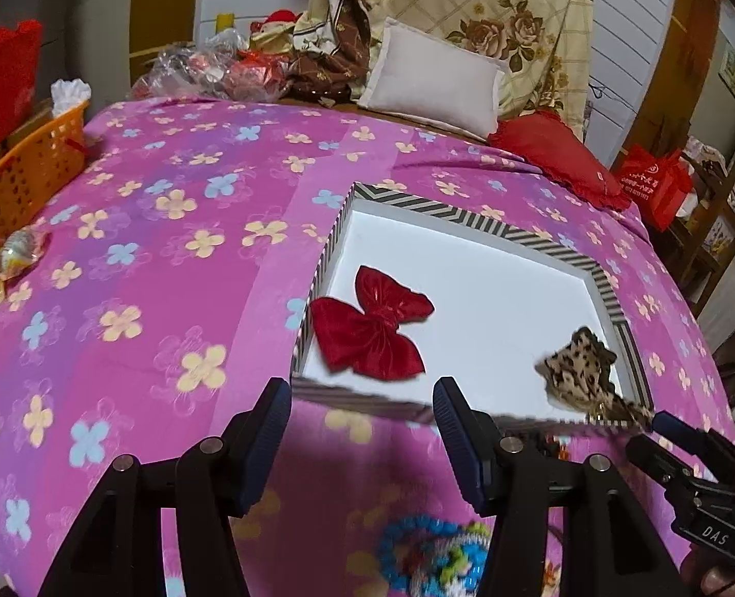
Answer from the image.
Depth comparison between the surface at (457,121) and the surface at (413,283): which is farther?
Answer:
the surface at (457,121)
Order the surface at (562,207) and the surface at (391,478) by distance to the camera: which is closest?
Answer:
the surface at (391,478)
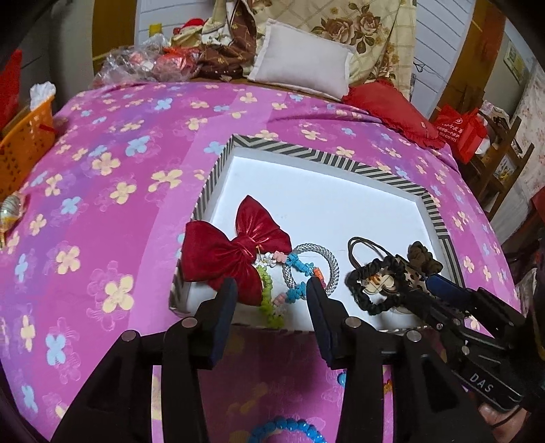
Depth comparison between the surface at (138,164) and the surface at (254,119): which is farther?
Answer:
the surface at (254,119)
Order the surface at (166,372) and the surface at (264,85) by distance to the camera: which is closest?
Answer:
the surface at (166,372)
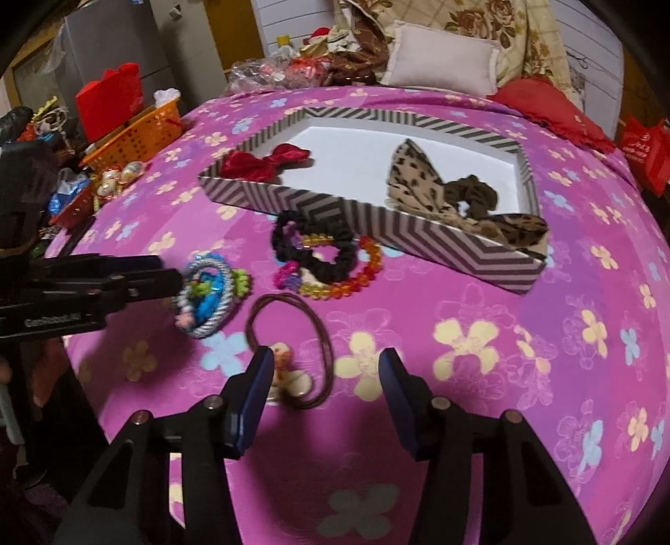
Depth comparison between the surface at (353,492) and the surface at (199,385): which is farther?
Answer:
the surface at (199,385)
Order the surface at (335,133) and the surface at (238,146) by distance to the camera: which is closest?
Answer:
the surface at (238,146)
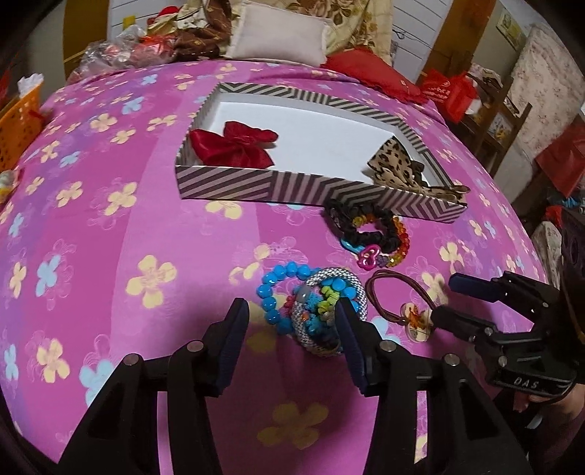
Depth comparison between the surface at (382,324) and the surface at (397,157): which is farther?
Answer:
the surface at (397,157)
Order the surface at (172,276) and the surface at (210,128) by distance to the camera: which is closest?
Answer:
the surface at (172,276)
